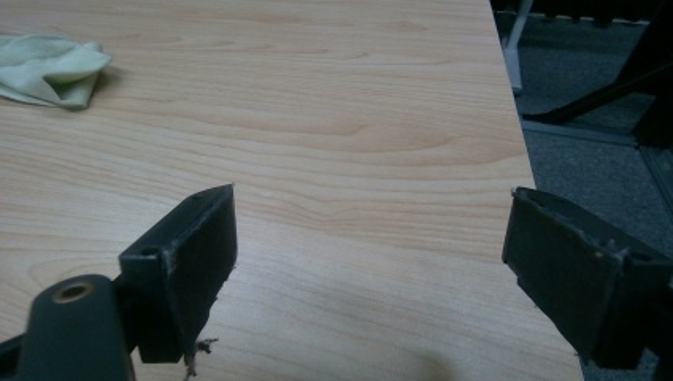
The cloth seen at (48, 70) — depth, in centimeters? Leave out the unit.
22.6
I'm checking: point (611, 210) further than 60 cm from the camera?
yes
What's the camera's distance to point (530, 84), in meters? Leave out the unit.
1.238
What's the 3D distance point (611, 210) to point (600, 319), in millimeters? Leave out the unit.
1045
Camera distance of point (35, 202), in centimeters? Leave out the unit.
17.0
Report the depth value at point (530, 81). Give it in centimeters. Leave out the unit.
125.5
